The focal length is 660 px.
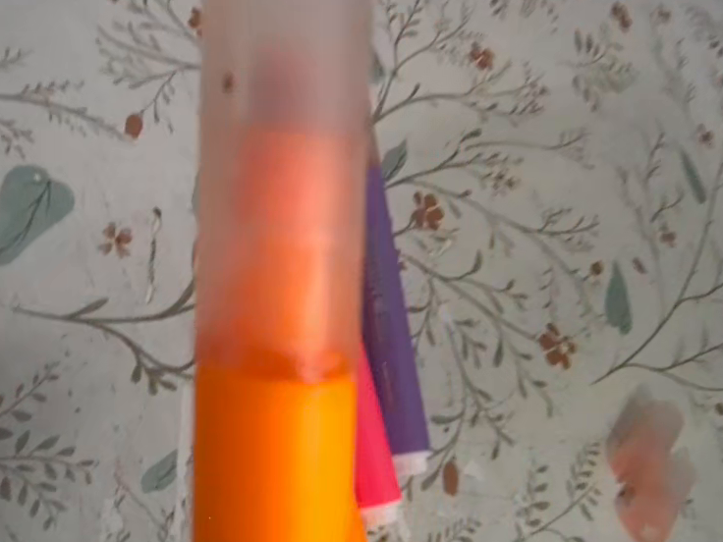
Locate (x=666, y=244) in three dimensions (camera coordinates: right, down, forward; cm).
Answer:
(14.4, -1.1, 35.1)

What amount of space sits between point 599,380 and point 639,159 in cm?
12.4

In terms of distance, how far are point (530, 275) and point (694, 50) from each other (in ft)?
0.753

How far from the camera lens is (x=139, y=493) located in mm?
170

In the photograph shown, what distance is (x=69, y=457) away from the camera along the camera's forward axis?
0.162 metres

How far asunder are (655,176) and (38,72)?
30.2cm

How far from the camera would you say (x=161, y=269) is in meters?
0.192

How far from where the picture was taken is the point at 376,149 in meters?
0.245

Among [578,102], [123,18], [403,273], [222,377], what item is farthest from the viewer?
[578,102]

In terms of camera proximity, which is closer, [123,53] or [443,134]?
[123,53]

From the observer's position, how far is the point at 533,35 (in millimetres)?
343

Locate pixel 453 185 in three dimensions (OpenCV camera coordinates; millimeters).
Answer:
(35, -32, 278)

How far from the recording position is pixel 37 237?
0.173 m

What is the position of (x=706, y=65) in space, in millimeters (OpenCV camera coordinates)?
(201, -115, 437)

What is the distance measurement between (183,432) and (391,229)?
0.322 ft

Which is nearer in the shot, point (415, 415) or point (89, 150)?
point (89, 150)

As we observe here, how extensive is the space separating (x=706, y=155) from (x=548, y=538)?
24.5cm

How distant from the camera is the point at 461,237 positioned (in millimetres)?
271

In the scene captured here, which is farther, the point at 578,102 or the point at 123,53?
the point at 578,102

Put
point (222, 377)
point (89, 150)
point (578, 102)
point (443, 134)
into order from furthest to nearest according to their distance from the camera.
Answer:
point (578, 102) → point (443, 134) → point (89, 150) → point (222, 377)

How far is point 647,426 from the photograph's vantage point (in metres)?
0.300

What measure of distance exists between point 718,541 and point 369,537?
0.176 metres

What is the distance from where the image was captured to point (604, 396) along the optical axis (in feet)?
0.952
